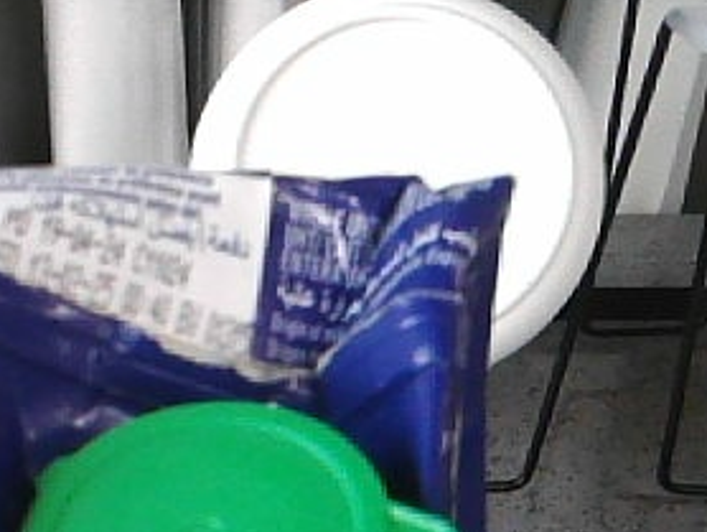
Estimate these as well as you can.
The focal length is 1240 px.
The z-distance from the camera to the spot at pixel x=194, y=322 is 10.3 centimeters.
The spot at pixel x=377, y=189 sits 10.8 centimeters from the camera.
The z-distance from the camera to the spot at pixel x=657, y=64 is 30.0 centimeters.
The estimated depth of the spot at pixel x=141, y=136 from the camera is 48.0 centimeters.
